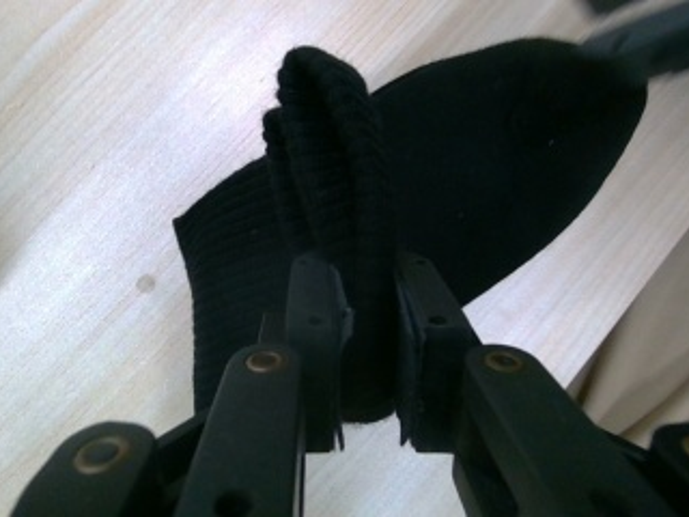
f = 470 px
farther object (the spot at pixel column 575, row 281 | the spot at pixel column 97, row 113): The spot at pixel column 575, row 281.
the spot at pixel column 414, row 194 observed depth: 7 inches.
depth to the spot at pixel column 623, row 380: 11 inches.
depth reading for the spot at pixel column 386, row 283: 4 inches.
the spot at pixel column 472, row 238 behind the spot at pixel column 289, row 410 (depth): 5 inches.
